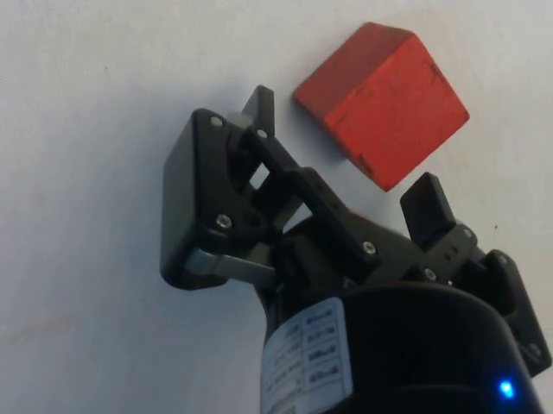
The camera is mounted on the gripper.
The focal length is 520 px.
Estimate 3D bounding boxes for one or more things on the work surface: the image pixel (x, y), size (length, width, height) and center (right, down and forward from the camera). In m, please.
red wooden block: [382, 96]; [0.050, 0.050, 0.047]; [0.045, -0.047, 0.242] m

